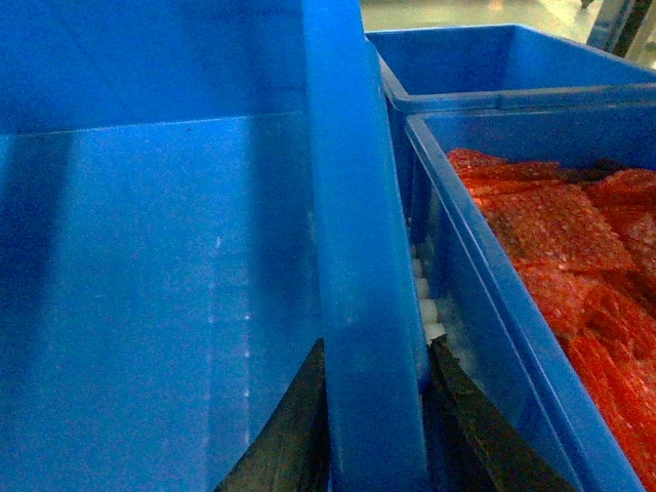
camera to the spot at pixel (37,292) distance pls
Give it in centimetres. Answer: 24.3 centimetres
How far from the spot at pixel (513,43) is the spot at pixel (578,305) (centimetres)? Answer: 74.2 centimetres
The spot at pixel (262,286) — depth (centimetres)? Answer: 23.8 centimetres
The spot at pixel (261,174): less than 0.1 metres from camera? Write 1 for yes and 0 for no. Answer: 0
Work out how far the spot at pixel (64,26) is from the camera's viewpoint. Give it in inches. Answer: 9.4 inches
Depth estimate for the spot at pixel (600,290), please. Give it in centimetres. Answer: 32.5 centimetres
